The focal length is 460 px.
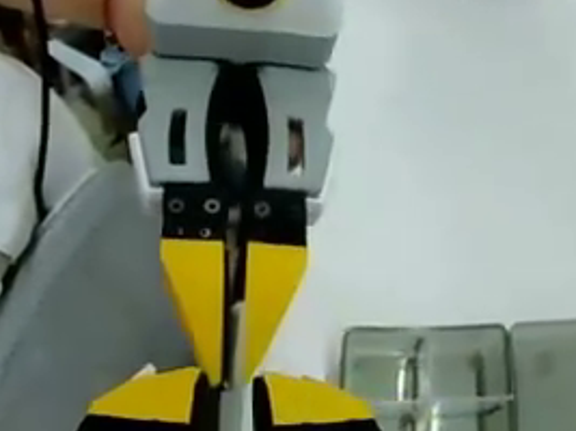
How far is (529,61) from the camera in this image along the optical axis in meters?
0.514

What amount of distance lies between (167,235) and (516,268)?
1.034ft

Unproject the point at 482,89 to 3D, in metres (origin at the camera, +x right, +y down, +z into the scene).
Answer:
(0.232, -0.142, 0.489)

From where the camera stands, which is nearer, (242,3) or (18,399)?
(242,3)

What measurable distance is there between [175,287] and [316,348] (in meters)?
0.208

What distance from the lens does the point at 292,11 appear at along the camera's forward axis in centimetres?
15.6

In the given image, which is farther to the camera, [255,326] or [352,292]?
[352,292]

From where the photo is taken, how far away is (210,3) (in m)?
0.150

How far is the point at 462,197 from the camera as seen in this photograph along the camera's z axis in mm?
405

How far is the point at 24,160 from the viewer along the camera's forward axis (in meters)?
0.214

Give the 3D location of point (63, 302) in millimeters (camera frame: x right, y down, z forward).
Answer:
(-133, 55, 248)

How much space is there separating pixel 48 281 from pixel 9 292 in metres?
0.025

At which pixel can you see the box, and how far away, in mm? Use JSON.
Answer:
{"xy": [508, 416], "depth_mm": 255}

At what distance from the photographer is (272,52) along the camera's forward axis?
0.175m

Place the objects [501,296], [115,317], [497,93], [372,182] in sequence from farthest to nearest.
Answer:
[497,93]
[372,182]
[501,296]
[115,317]

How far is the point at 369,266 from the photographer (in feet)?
1.225

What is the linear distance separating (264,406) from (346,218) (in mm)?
314

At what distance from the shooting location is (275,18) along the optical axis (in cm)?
15.7
